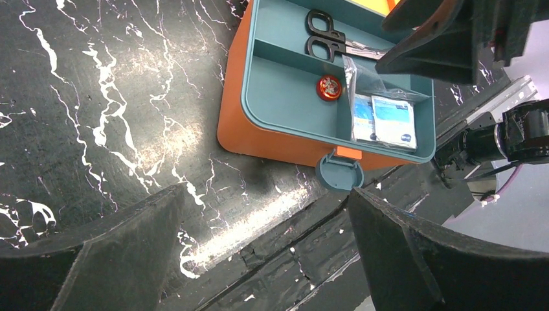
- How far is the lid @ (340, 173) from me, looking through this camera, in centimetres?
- That's 26 centimetres.
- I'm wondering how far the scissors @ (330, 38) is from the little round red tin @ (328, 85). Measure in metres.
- Roughly 0.06 metres in a straight line.
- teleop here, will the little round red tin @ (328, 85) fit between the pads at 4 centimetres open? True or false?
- true
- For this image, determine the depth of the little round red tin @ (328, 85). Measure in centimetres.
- 28 centimetres.
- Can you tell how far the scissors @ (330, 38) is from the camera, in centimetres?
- It's 29 centimetres away.
